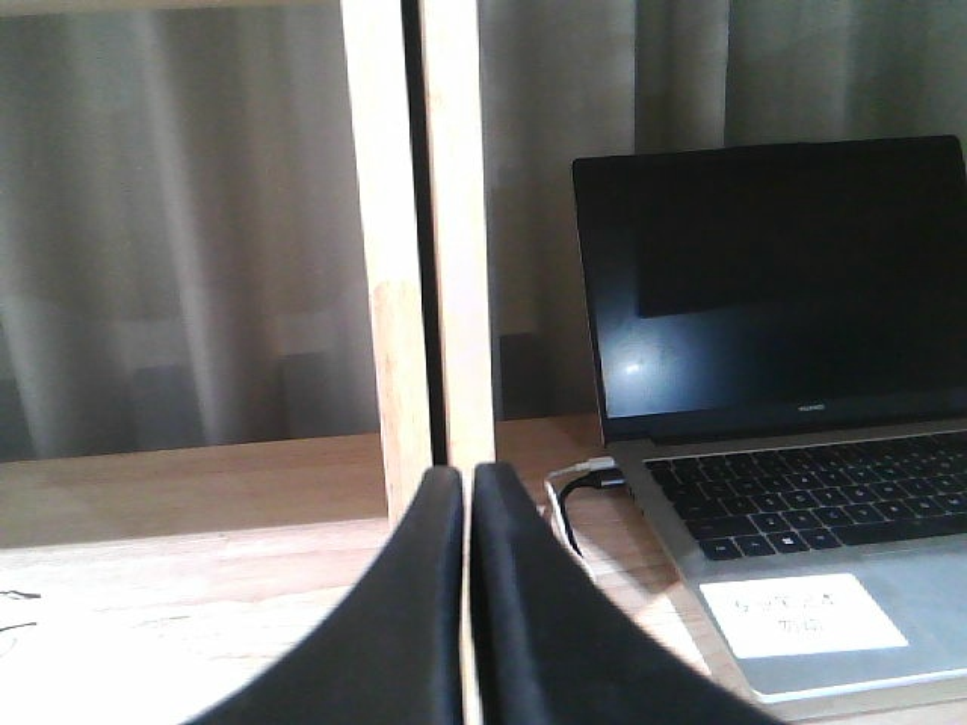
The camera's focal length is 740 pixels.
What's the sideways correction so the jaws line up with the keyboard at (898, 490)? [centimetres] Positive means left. -26.4
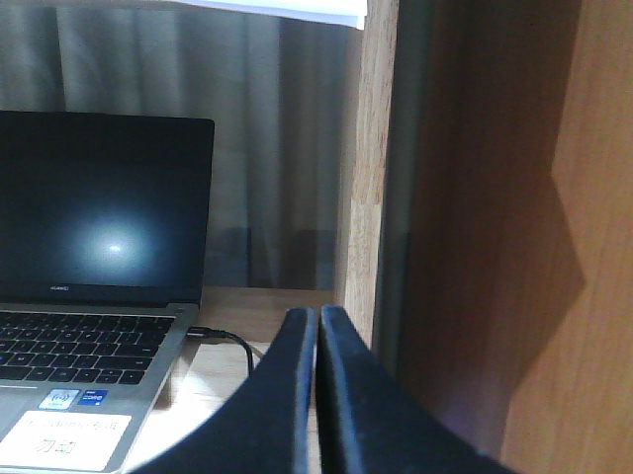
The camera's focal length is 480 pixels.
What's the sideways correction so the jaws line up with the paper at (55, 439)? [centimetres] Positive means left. 17.7
